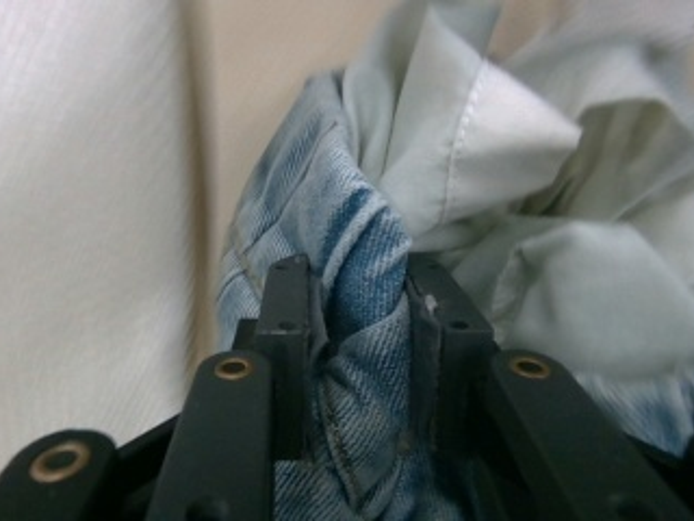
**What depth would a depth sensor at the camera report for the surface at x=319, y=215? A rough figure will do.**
9 cm

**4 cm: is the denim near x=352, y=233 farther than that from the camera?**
Yes

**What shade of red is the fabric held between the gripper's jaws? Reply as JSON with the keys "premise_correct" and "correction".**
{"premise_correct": false, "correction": "The fabric between the jaws is blue, not red."}

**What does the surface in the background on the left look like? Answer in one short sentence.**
It looks like a cream or off-white surface with a fine texture.

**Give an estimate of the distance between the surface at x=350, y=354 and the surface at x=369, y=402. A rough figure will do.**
1 cm

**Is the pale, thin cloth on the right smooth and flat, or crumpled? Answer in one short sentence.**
The pale cloth is crumpled.

